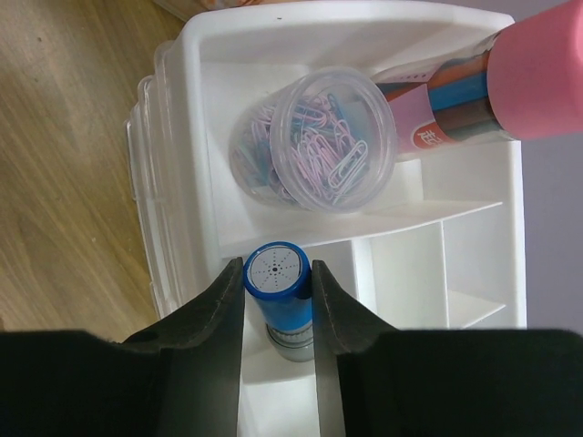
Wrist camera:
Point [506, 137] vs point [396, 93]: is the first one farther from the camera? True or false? false
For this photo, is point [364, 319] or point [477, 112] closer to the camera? point [364, 319]
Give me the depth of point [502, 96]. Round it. about 12 centimeters
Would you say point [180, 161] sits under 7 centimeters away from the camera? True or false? false
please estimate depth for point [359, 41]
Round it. about 17 centimeters
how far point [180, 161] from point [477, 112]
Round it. about 12 centimeters
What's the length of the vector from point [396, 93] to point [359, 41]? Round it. about 3 centimeters
